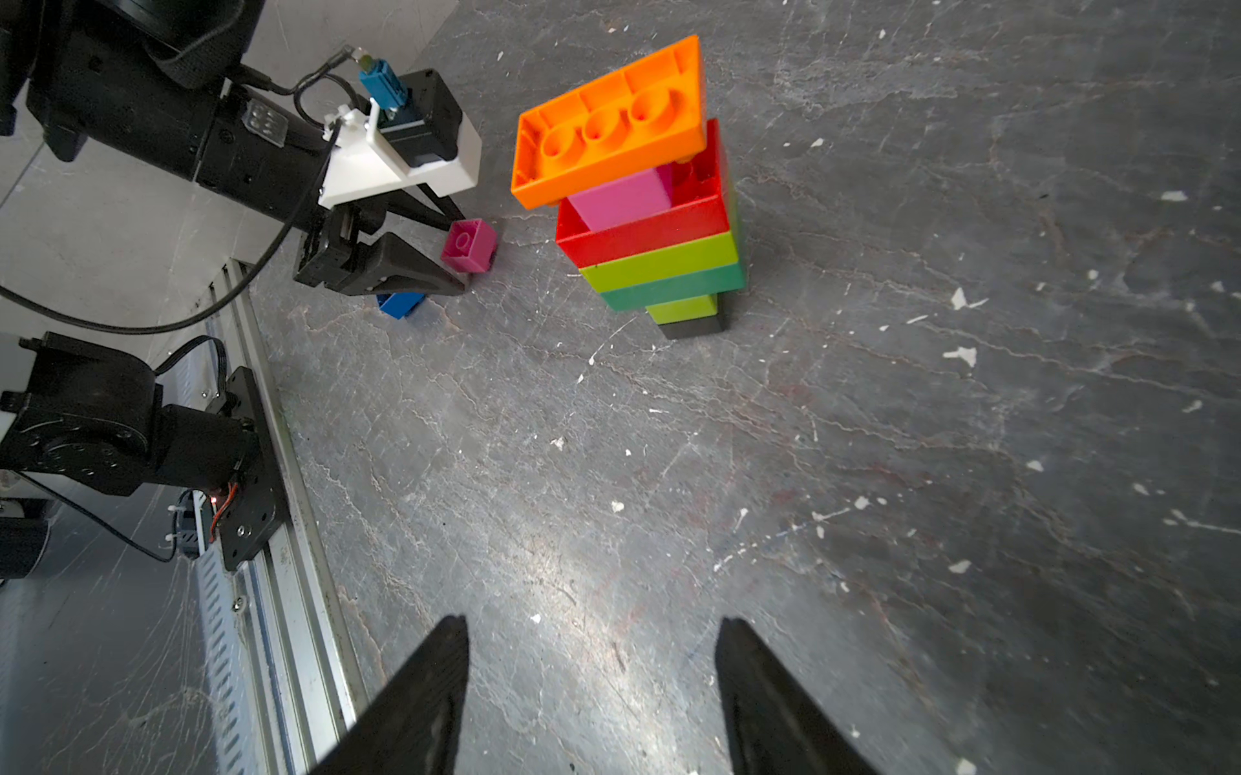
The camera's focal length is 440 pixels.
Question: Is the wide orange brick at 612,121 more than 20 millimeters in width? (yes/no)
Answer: Yes

